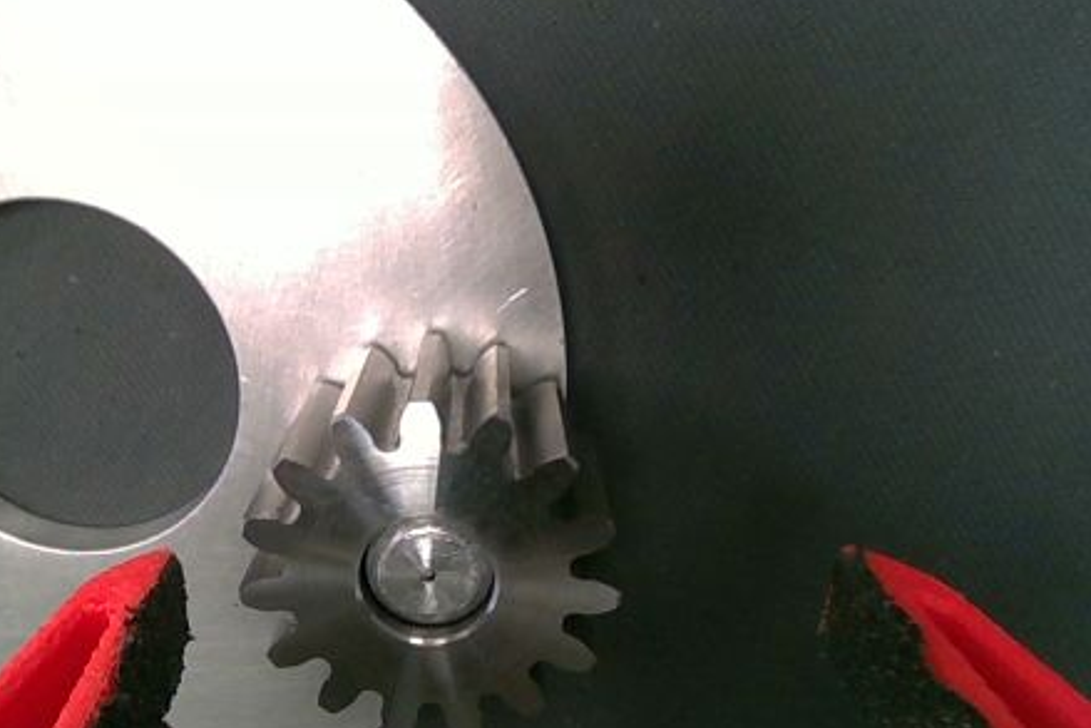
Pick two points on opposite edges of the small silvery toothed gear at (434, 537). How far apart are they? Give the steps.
True size: about 3.9 cm
Opposite edges: (261, 608), (593, 474)
Apparent size = sqrt((593 - 261)^2 + (608 - 474)^2) = 358 px
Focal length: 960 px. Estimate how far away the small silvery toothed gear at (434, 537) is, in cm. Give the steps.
Distance from the camera = focal length * true size / apparent size = 960 * 3.9 / 358 = 10.5 cm
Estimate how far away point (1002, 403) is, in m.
0.13
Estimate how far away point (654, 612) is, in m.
0.14
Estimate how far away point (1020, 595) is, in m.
0.13
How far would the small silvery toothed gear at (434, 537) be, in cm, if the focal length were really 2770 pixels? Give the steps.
Distance from the camera = focal length * true size / apparent size = 2770 * 3.9 / 358 = 30.2 cm
